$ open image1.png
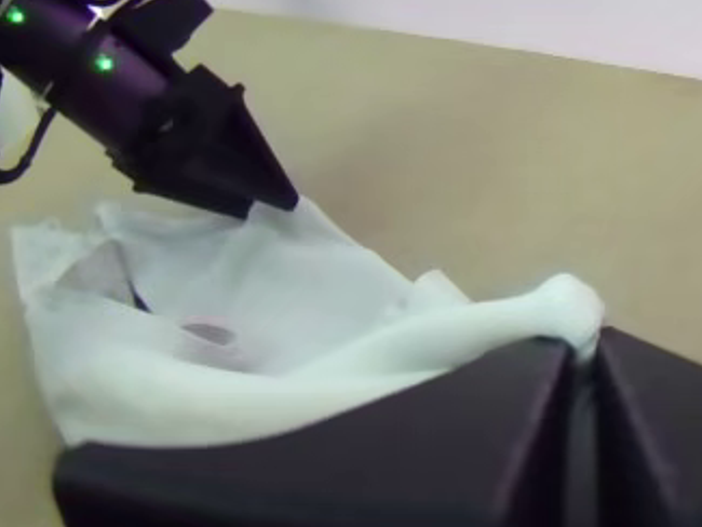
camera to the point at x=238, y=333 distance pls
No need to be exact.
400 millimetres
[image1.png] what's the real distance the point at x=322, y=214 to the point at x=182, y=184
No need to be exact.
90 millimetres
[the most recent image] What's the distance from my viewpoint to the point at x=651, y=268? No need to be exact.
345 millimetres
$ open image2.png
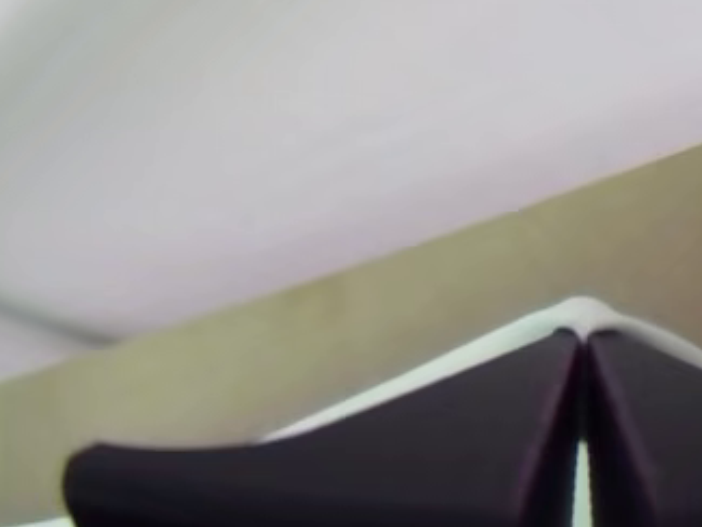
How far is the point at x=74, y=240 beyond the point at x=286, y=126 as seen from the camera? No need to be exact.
117 millimetres
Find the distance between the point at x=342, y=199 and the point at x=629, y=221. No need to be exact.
212 millimetres
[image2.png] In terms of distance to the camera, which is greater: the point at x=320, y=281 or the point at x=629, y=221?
The point at x=320, y=281
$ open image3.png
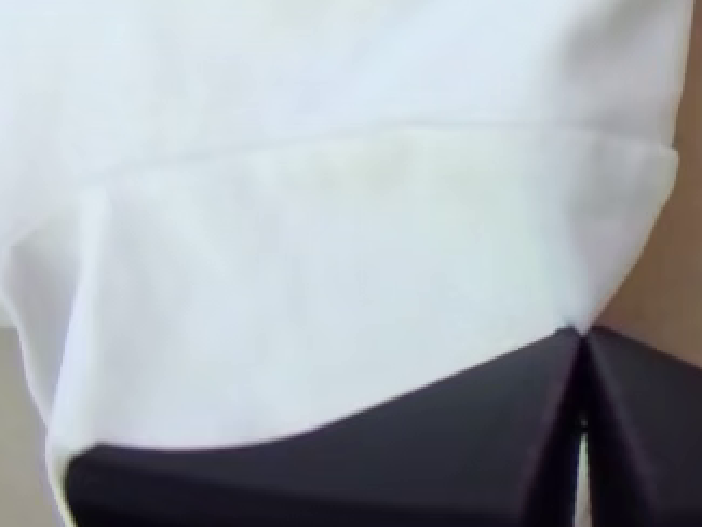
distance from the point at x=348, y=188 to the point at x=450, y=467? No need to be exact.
99 millimetres
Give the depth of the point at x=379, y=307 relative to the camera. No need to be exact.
154 millimetres
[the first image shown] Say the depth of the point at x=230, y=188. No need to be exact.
425 millimetres
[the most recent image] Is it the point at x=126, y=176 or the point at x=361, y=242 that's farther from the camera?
The point at x=126, y=176
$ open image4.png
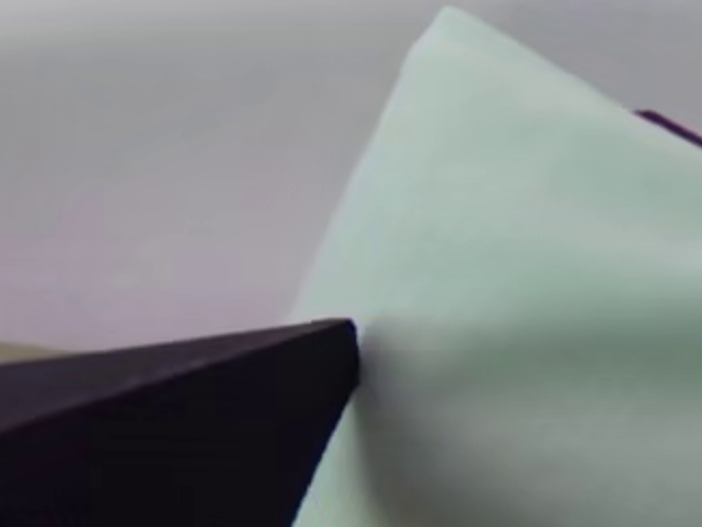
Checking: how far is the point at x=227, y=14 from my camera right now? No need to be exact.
303 millimetres
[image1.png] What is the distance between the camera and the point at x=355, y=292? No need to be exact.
392 millimetres
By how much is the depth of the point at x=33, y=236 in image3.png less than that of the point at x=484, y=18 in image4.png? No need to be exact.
73 millimetres
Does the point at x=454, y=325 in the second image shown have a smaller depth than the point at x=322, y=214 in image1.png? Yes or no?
Yes
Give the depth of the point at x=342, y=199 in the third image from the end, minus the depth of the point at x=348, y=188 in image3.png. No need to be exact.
270 millimetres
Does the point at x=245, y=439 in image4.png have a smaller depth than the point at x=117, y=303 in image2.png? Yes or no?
Yes
